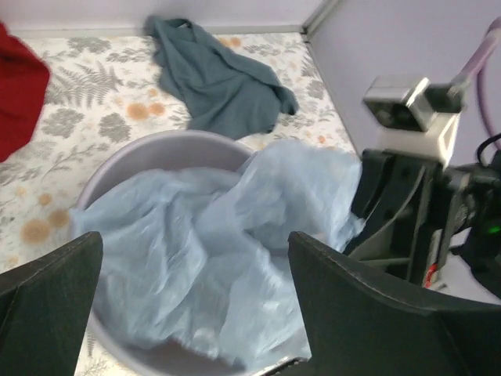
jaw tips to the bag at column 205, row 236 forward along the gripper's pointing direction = 0.07m.
